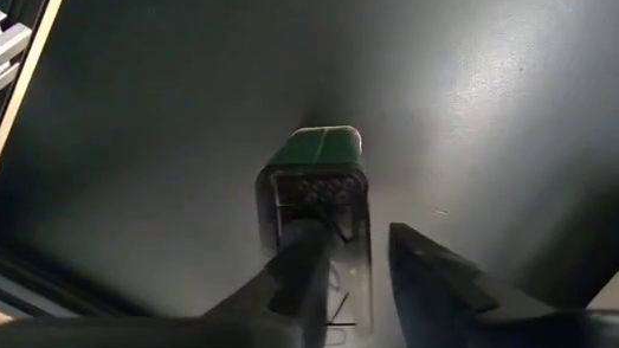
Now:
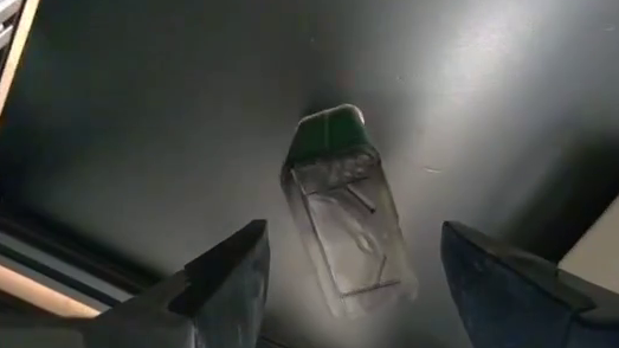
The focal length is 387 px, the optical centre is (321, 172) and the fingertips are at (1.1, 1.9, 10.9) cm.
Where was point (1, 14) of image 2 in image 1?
[8, 53]
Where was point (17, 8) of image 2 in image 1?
[24, 46]
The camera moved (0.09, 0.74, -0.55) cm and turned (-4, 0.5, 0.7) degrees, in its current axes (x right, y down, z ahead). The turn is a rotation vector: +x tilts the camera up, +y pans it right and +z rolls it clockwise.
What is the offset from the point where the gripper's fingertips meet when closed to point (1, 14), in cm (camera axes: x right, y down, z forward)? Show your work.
Same point in image 1: (8, 53)
Lens distortion: small
With the camera's turn undone = (8, 53) rotated by (4, -0.5, -0.7) degrees = (-7, 26)
Disparity in y = 26 - 14 = 12 px
Pixels from centre = 26 - 172 = -146 px
Depth = (focal length * move down - pixels from centre * move ahead) / disparity = (387 * 0.74 - (-146) * (-0.55)) / 12 = (286.38 - 80.3) / 12 = 206.08 / 12 = 17.2 cm
Right of the camera ≈ -14.4 cm
Down from the camera ≈ -7.1 cm
Offset = (right, down, depth) - fingertips = (-14.4, -7.1, 17.2) - (1.1, 1.9, 10.9) = (-15.5, -9.0, 6.3) cm
Between the fingers? no
